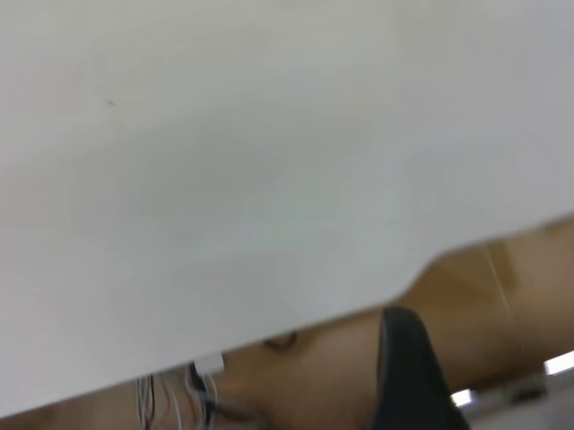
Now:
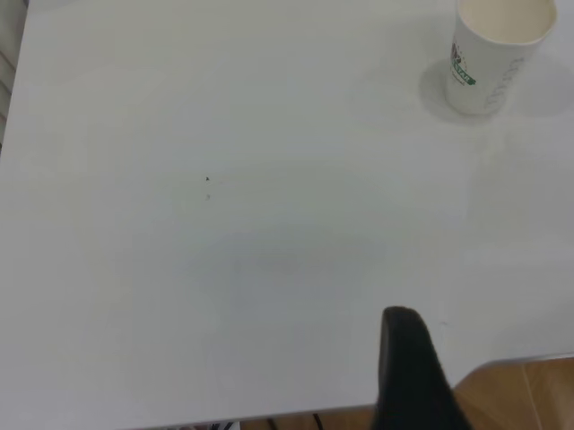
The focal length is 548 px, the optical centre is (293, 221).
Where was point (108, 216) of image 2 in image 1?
[3, 167]
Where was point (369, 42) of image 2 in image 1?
out of view
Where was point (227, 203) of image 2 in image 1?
[136, 129]
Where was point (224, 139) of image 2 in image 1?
[115, 51]
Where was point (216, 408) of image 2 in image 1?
[173, 351]
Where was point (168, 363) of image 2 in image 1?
[111, 316]
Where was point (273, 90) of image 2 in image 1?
out of view
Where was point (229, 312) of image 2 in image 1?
[164, 250]
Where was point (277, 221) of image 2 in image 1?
[197, 140]
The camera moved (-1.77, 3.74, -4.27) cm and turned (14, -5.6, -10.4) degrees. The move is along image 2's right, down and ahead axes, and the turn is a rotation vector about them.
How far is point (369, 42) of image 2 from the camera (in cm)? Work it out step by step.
In image 1: out of view, so can't triangulate
Depth ≈ 62.1 cm
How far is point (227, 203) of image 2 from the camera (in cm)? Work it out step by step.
In image 1: (136, 129)
Lens distortion: small
Corrected for the turn = (136, 129) rotated by (-14, 5.6, 10.4) degrees = (201, 243)
Shift in y = 243 − 203 = 40 px
Pixels from centre = 243 − 221 = 22 px
Depth = (focal length × move down − pixels from centre × move ahead) ÷ shift = (548 × 3.74 − 22 × (-4.27)) ÷ 40 = (2049.52 − (-93.94)) ÷ 40 = 2143.46 ÷ 40 = 53.6 cm
